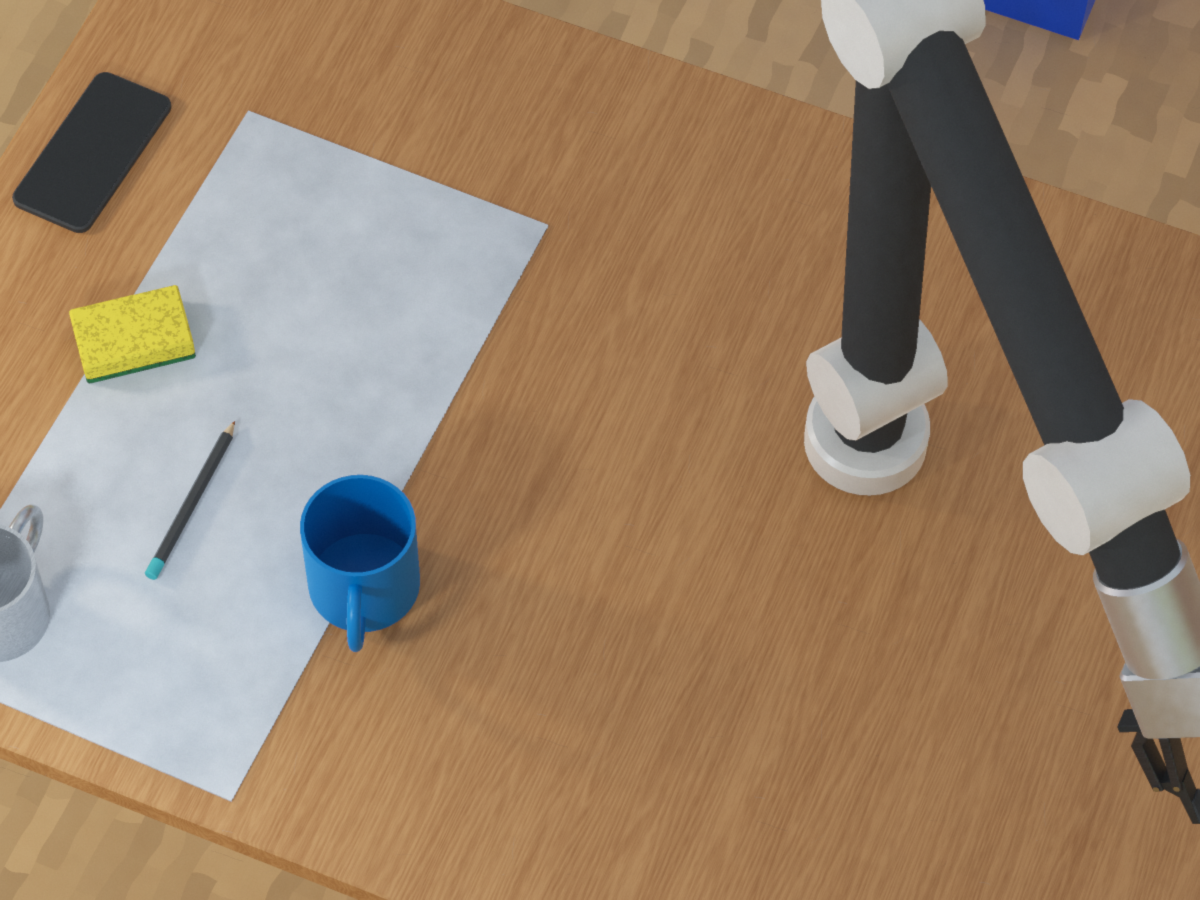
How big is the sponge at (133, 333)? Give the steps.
Physical size ≈ 8.7 cm
Edge pixels: (78, 347), (187, 320)
Size in the image = √((187 − 78)² + (347 − 320)²) = 112 px
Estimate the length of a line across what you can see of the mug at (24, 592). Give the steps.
Physical size ≈ 11.0 cm
Edge pixels: (24, 653), (25, 506)
Size in the image = √((25 − 24)² + (653 − 506)²) = 147 px
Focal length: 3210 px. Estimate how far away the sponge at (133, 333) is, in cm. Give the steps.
Depth = focal length × physical size / size in the image = 3210 × 8.7 / 112 = 249.3 cm
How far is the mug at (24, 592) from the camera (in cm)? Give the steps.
Depth = focal length × physical size / size in the image = 3210 × 11.0 / 147 = 240.2 cm
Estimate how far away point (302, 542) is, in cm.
234.7
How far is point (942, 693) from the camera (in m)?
2.39
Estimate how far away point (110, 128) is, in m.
2.63
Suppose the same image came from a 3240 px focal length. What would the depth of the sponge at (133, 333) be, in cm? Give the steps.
Depth = focal length × physical size / size in the image = 3240 × 8.7 / 112 = 251.7 cm
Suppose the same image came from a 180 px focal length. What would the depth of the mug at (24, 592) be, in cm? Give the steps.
Depth = focal length × physical size / size in the image = 180 × 11.0 / 147 = 13.5 cm
